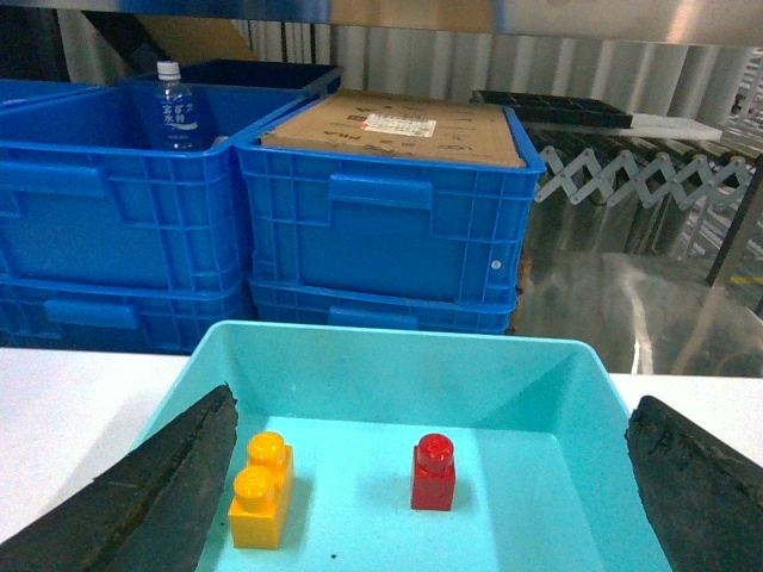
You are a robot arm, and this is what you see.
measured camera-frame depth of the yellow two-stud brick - 12.1 inches
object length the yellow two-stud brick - 3.0 inches
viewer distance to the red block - 13.7 inches
